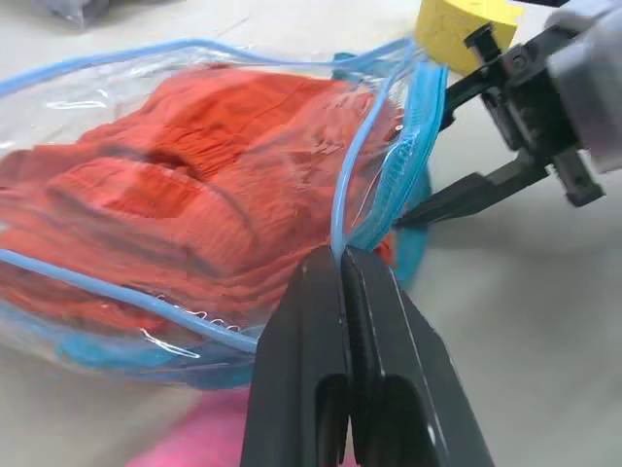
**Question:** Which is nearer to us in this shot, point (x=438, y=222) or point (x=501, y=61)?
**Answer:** point (x=501, y=61)

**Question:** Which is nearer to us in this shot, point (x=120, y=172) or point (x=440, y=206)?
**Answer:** point (x=120, y=172)

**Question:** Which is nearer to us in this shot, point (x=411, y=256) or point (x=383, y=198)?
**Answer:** point (x=383, y=198)

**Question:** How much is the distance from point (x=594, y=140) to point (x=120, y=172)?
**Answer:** 203 mm

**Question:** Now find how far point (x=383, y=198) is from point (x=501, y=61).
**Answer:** 122 mm

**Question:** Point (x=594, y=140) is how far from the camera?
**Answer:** 160 mm

